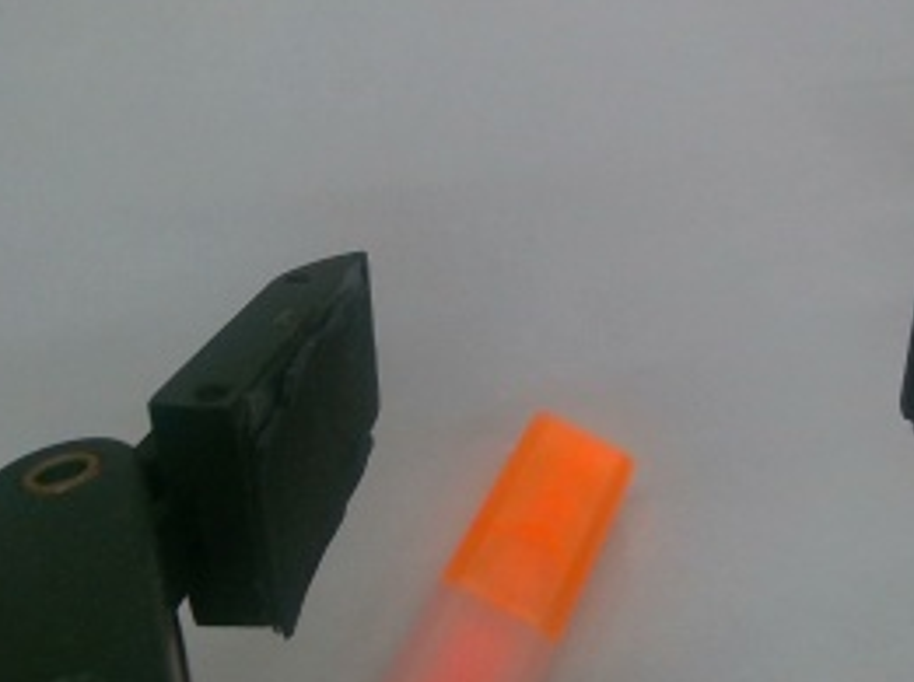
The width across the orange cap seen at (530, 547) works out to 0.023 m.
